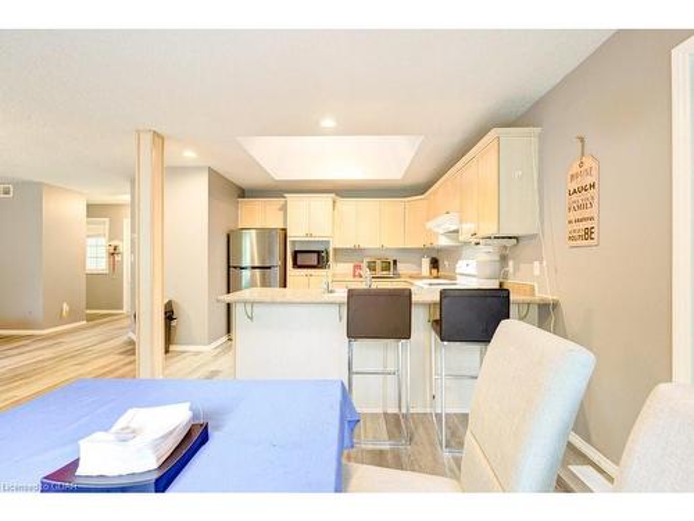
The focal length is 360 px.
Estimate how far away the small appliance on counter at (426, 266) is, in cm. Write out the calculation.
Endpoints: (426, 256), (425, 276)
True span ≈ 33.9 cm
Span in the image = sqrt((426 - 425)^2 + (276 - 256)^2) = 20 px
Depth = focal length * true span / span in the image = 360 * 33.9 / 20 = 610.2 cm
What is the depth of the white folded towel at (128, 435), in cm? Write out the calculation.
Endpoints: (79, 441), (189, 430)
True span ≈ 22.0 cm
Span in the image = sqrt((189 - 79)^2 + (441 - 430)^2) = 111 px
Depth = focal length * true span / span in the image = 360 * 22.0 / 111 = 71.4 cm
